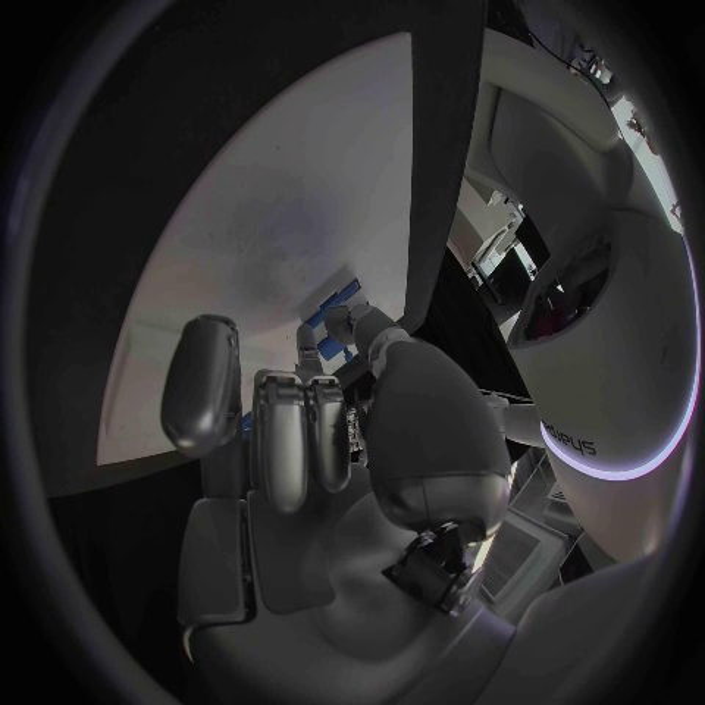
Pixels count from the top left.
(1) Which is more close to camera, point (434,256) or point (313,238)?
A. point (434,256) B. point (313,238)
Solution: B.
(2) In terms of distance to the camera, which is greater: point (476,241) or point (256,144)?
A. point (476,241) B. point (256,144)
Solution: A.
(3) Can you tell how far point (503,376) is from the camera?
A. 77.4 cm B. 112.5 cm
Solution: B.
(4) What's the camera depth reading for point (520,354)?
A. 30.4 cm B. 17.5 cm
Solution: B.
(5) Find the distance between point (313,238) and point (503,376).
A. 151.2 cm B. 253.7 cm
Solution: A.
(6) Less than 8.8 cm from the camera: is that where point (398,184) is?
A. No B. Yes
Solution: A.
